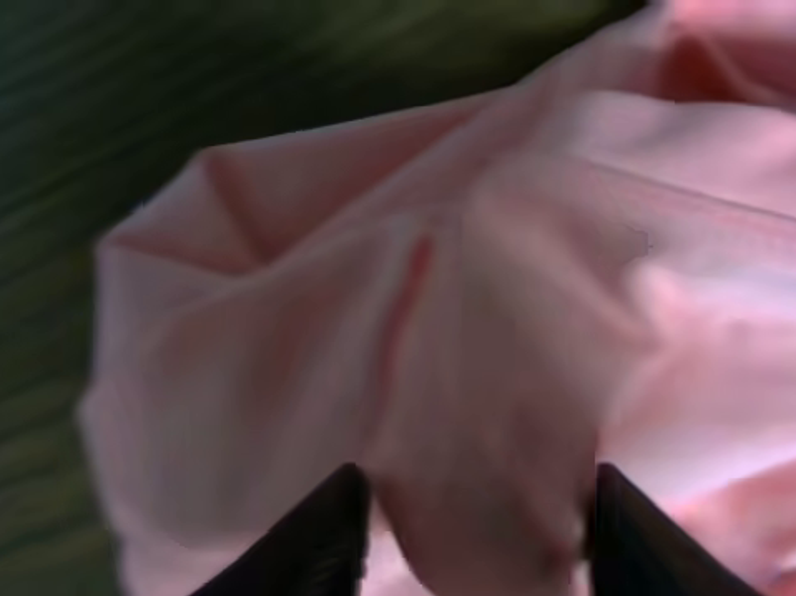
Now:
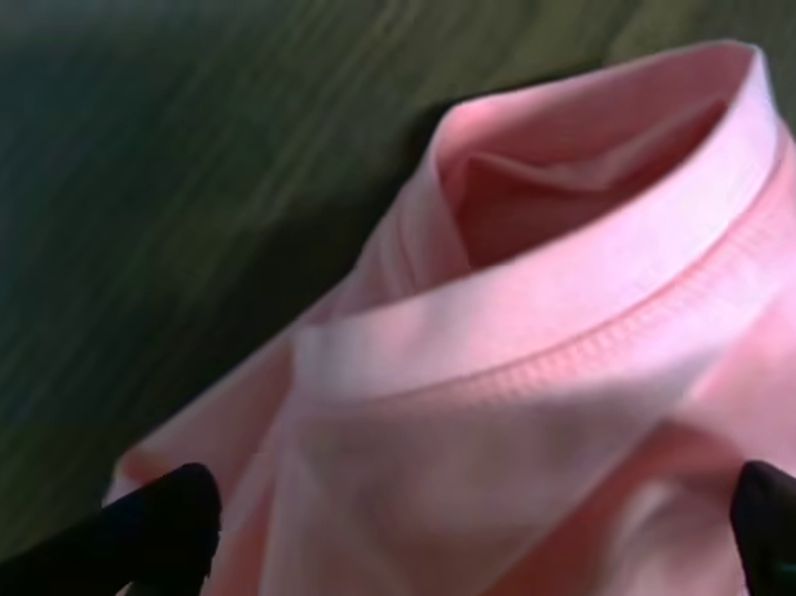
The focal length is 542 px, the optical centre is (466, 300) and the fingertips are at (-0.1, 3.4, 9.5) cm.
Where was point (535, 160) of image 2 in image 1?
[749, 72]
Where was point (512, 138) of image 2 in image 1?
[745, 42]
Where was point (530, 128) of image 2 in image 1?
[773, 42]
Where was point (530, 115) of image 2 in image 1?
[783, 30]
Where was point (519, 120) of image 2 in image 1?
[768, 29]
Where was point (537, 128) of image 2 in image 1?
[779, 45]
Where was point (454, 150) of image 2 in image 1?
[689, 19]
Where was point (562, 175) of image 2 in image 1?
[767, 98]
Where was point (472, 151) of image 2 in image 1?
[699, 31]
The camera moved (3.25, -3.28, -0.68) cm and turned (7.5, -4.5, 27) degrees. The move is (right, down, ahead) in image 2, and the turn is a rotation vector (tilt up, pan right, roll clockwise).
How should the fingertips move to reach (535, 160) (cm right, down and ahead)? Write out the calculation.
Same point in image 1: (749, 72)
Lens distortion: small
With the camera's turn undone = (749, 72) rotated by (-7.5, 4.5, -27) degrees = (667, 34)
Parallax in x = 667 − 535 = 132 px
Pixels from centre = 667 − 466 = 201 px
Depth = (focal length × move right − pixels from centre × move ahead) ÷ parallax = (542 × 3.25 − 201 × (-0.68)) ÷ 132 = (1761.5 − (-136.68)) ÷ 132 = 1898.18 ÷ 132 = 14.4 cm
Right of the camera = (x − centre x) × depth ÷ focal length = (535 − 466) × 14.4 ÷ 542 = 1.8 cm
Down from the camera = (y − centre y) × depth ÷ focal length = (160 − 300) × 14.4 ÷ 542 = -3.7 cm
From the fingertips = (right, down, depth) − fingertips = (1.8, -3.7, 14.4) − (-0.1, 3.4, 9.5) = (1.9, -7.1, 4.9) cm
Between the fingers? no
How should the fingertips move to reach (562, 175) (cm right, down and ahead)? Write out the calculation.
Same point in image 1: (767, 98)
Lens distortion: small
With the camera's turn undone = (767, 98) rotated by (-7.5, 4.5, -27) degrees = (696, 47)
Parallax in x = 696 − 562 = 134 px
Pixels from centre = 696 − 466 = 230 px
Depth = (focal length × move right − pixels from centre × move ahead) ÷ parallax = (542 × 3.25 − 230 × (-0.68)) ÷ 134 = (1761.5 − (-156.4)) ÷ 134 = 1917.9 ÷ 134 = 14.3 cm
Right of the camera = (x − centre x) × depth ÷ focal length = (562 − 466) × 14.3 ÷ 542 = 2.5 cm
Down from the camera = (y − centre y) × depth ÷ focal length = (175 − 300) × 14.3 ÷ 542 = -3.3 cm
From the fingertips = (right, down, depth) − fingertips = (2.5, -3.3, 14.3) − (-0.1, 3.4, 9.5) = (2.6, -6.7, 4.8) cm
Between the fingers? no
